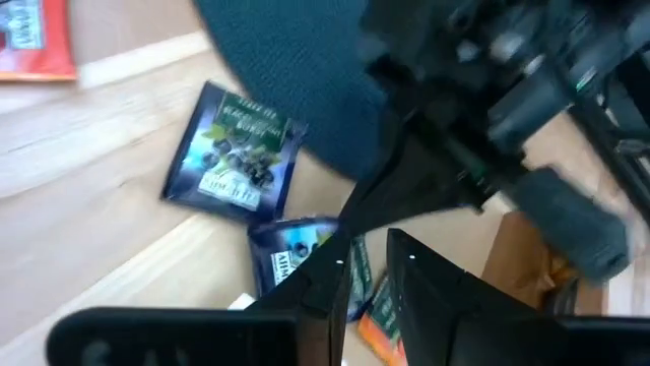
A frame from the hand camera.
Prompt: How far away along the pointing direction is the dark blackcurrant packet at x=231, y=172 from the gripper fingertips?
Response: 7.8 centimetres.

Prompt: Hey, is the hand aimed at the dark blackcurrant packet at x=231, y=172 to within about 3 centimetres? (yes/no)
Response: No.

